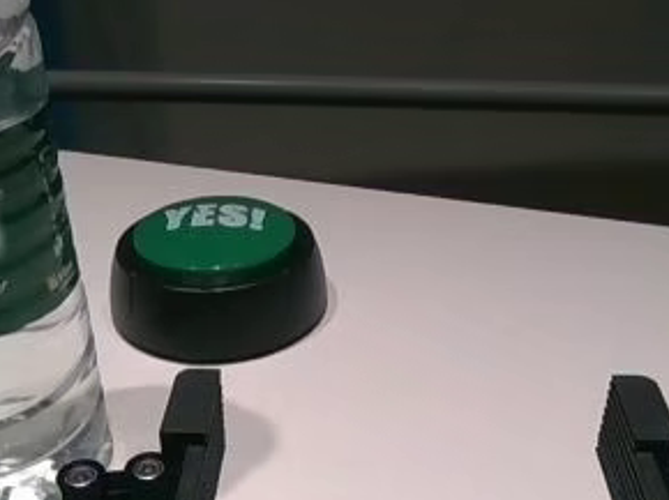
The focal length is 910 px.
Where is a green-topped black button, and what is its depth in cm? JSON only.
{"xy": [218, 275], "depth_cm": 33.9}
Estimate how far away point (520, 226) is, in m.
0.44
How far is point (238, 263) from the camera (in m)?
0.34
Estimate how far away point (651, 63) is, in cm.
85.5
